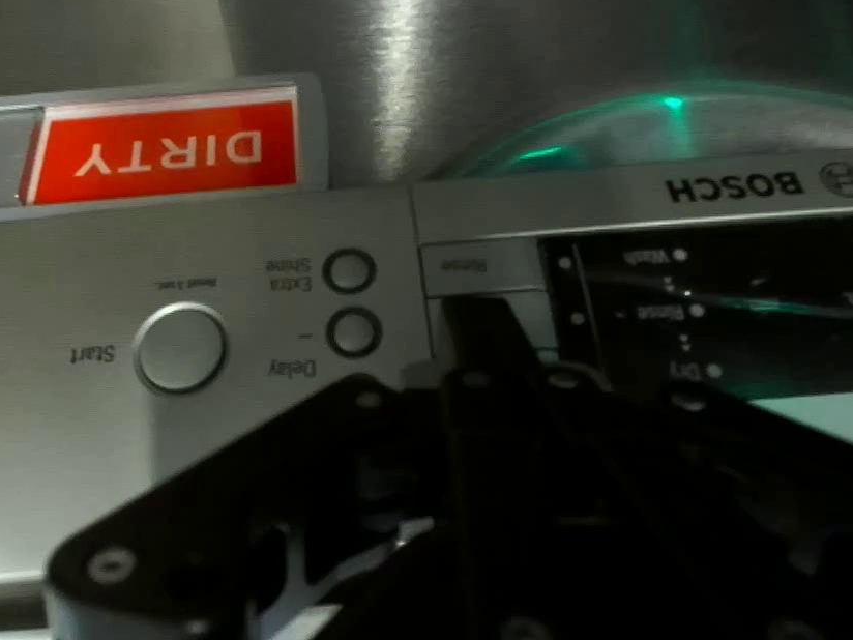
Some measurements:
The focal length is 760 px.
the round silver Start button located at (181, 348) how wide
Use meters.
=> 0.023 m
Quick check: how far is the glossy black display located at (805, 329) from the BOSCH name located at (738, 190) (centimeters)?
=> 3.9 cm
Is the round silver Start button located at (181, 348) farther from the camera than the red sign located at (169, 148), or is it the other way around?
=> The red sign
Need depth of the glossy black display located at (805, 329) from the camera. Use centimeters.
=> 17.7 cm
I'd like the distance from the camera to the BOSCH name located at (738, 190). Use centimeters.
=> 19.4 cm
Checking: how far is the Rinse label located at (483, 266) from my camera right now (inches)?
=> 7.3 in
